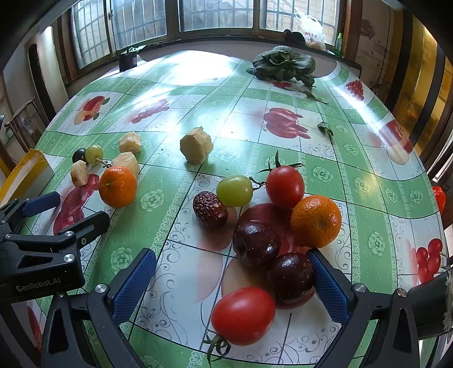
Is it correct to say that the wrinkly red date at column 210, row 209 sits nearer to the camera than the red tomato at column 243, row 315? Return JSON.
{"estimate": "no"}
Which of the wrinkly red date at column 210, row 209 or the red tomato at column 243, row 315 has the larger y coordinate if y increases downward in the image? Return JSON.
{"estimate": "the red tomato"}
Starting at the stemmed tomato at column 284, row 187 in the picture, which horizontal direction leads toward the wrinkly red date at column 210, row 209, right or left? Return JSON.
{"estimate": "left"}
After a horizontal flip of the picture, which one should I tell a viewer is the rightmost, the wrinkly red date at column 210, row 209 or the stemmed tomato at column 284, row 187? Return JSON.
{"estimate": "the wrinkly red date"}
